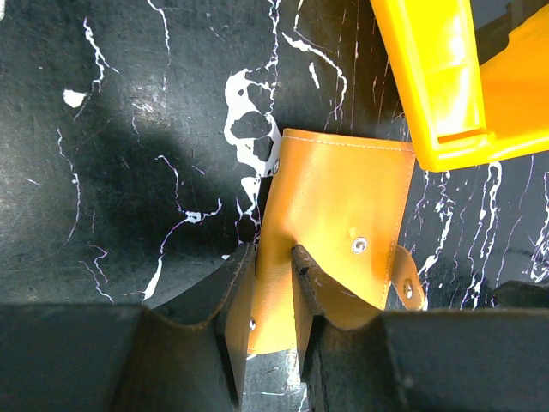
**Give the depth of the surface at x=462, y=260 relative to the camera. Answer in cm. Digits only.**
24.7

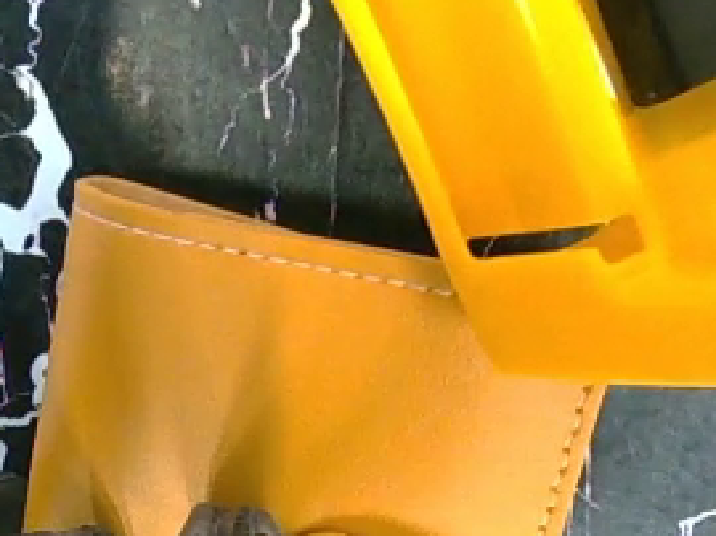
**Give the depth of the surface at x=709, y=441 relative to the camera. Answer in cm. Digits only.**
15.1

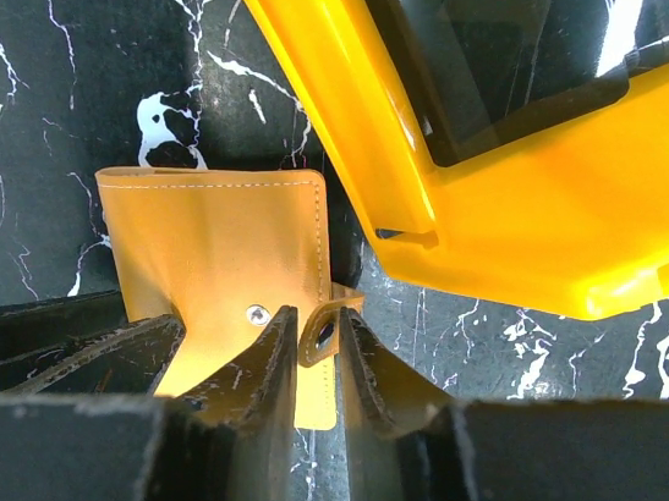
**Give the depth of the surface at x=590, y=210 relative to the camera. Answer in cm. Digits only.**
10.3

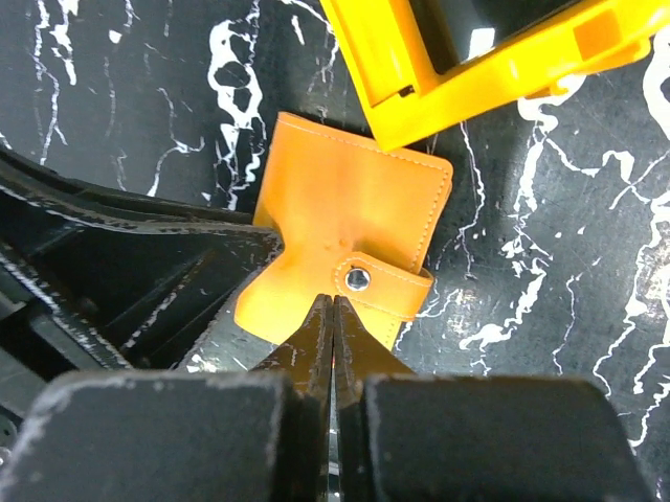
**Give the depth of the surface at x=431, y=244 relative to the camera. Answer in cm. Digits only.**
17.9

